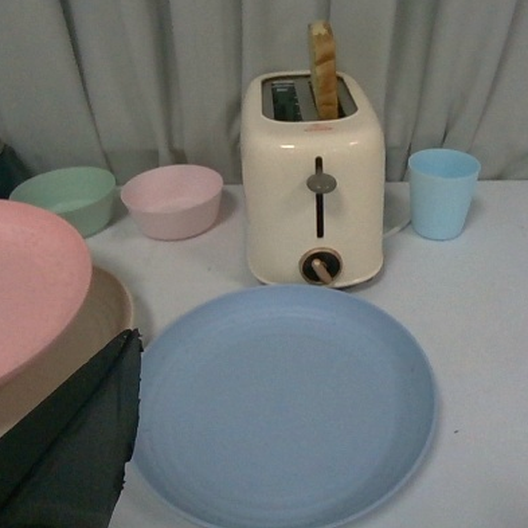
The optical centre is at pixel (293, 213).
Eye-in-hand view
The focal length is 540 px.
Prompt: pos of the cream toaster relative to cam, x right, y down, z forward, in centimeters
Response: 1.6, -3.6, 44.9

